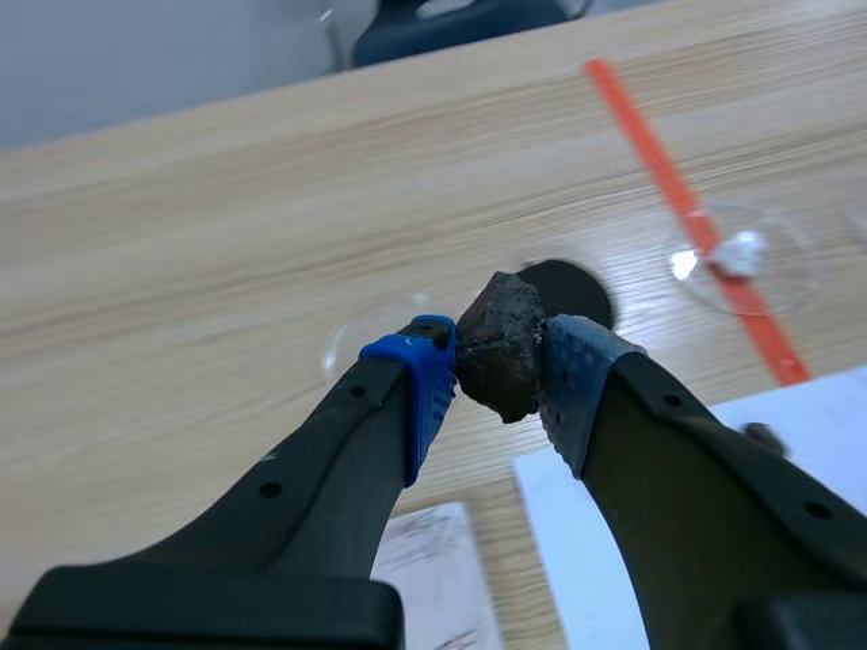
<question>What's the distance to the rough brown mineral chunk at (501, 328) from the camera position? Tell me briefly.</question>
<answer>I'd say 125 mm.</answer>
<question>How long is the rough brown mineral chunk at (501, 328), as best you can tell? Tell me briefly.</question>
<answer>About 34 mm.</answer>
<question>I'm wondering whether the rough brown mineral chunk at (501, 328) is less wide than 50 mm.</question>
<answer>Yes.</answer>
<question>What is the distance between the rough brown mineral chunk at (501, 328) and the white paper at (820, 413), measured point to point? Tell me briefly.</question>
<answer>Approximately 262 mm.</answer>
